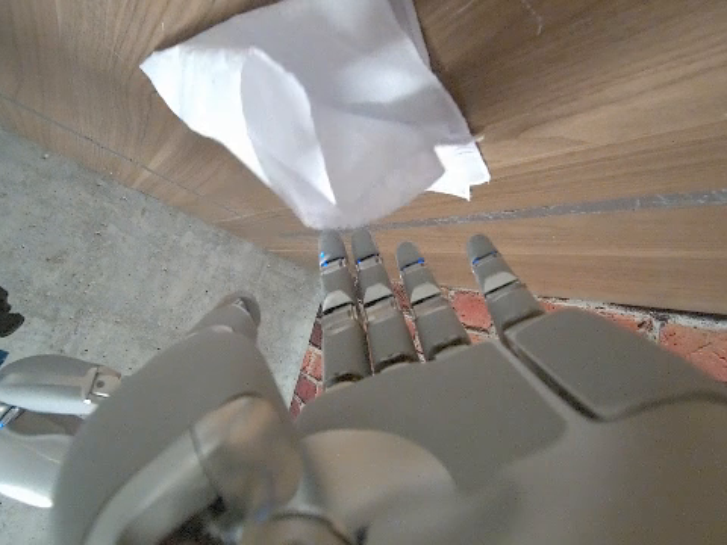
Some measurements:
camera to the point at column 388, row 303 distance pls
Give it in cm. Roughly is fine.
Approx. 12 cm

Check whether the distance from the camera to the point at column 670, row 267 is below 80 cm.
Yes

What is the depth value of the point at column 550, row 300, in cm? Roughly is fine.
Approx. 54 cm

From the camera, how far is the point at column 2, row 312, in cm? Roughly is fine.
Approx. 23 cm

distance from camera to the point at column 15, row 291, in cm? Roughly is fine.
Approx. 60 cm

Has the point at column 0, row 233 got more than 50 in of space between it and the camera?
No

